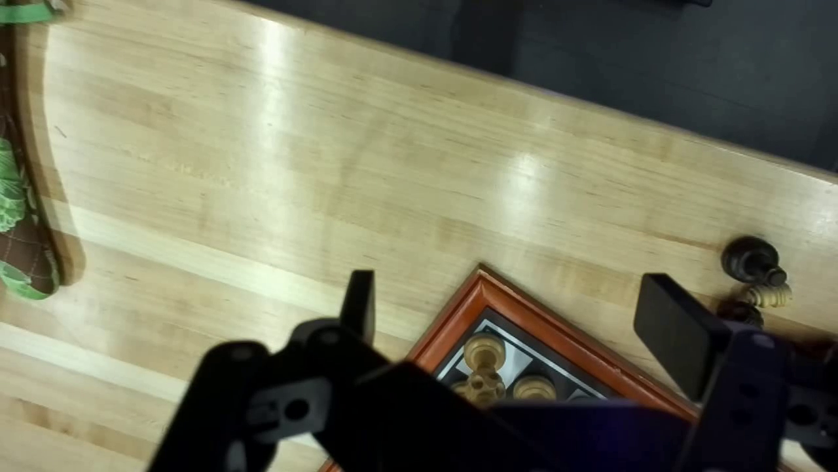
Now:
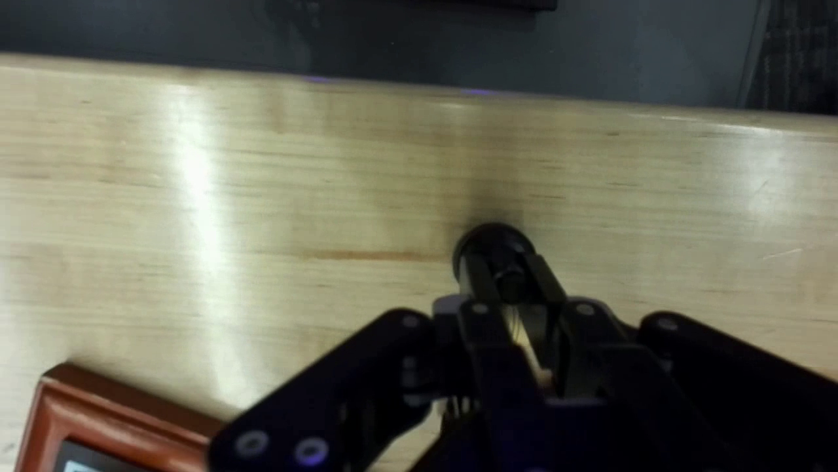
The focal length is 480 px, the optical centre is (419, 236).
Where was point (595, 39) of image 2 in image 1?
[735, 40]
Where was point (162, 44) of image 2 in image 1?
out of view
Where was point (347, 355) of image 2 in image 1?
on the gripper
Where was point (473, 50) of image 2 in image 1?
[615, 29]
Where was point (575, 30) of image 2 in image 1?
[718, 28]
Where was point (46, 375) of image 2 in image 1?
[479, 269]
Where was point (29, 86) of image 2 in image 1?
[525, 106]
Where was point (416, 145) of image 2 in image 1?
[742, 185]
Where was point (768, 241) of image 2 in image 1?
out of view
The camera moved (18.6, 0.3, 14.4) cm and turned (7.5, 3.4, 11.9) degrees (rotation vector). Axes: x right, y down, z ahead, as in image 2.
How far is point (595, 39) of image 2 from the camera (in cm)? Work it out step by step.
Match in image 1: (735, 40)
Lens distortion: small
Corrected for the turn = (735, 40) rotated by (-7.5, -3.4, -11.9) degrees = (645, 62)
Parallax in x = 645 - 595 = 50 px
Pixels from centre = 645 - 419 = 226 px
Depth = (focal length · move right - pixels from centre · move ahead) / parallax = (480 · 18.6 - 226 · 14.4) / 50 = (8928 - 3254.4) / 50 = 5673.6 / 50 = 113.5 cm
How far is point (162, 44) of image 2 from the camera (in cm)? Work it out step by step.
Match in image 1: out of view, so can't triangulate
Depth by eye ≈ 114.4 cm
